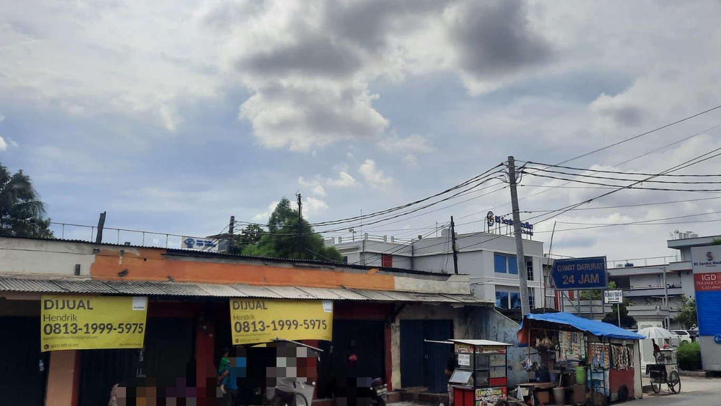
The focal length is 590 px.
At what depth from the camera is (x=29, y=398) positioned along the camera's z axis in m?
12.2

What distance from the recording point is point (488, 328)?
826 inches

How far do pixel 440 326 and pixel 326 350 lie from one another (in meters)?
5.19

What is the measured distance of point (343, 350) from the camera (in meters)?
17.7

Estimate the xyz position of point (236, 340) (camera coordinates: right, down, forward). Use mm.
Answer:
(-2802, 3112, 13543)

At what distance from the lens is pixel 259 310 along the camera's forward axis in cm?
1413

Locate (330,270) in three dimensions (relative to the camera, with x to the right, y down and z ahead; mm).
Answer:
(-895, 2027, 17784)

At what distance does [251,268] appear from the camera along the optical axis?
15808mm

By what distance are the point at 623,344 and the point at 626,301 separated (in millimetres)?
51900

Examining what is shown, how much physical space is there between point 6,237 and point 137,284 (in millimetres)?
2717

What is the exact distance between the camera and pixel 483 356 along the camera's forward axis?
45.8 feet

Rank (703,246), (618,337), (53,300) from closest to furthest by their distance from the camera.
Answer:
(53,300)
(618,337)
(703,246)

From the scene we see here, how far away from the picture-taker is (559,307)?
5262 cm

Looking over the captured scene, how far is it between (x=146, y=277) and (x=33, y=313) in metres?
2.37

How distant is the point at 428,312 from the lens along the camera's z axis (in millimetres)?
20243

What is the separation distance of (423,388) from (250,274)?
735 centimetres

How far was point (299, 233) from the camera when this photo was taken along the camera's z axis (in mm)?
40867

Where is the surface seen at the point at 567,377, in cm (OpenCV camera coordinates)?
(627, 529, 1791)

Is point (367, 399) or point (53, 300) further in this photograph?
point (367, 399)

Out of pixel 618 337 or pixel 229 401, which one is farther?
pixel 618 337

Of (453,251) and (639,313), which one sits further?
(639,313)

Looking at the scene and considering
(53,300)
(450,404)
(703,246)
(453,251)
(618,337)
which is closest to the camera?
(53,300)

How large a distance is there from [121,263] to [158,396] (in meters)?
3.08
